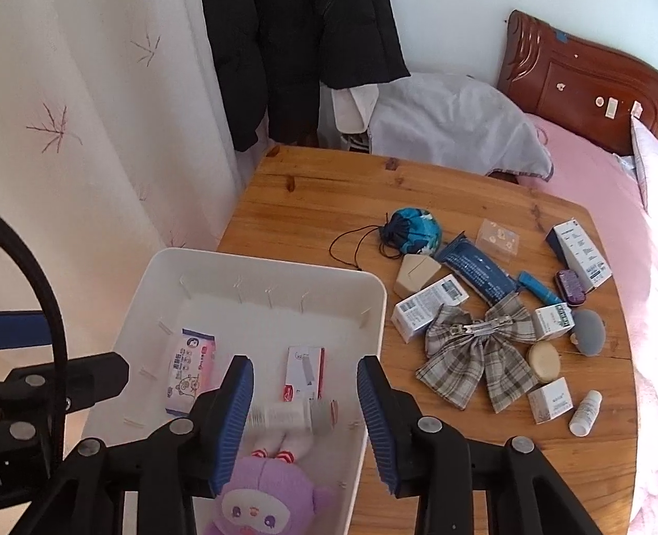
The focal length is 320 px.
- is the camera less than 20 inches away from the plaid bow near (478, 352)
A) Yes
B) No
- A
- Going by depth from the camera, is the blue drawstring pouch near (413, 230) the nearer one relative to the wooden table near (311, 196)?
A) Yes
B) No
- A
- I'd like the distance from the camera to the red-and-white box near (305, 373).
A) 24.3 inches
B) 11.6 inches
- B
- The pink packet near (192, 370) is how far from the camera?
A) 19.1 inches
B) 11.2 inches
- B
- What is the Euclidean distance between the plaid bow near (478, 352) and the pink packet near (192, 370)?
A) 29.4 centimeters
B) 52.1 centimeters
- A
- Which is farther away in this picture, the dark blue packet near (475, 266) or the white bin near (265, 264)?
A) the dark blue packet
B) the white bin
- A
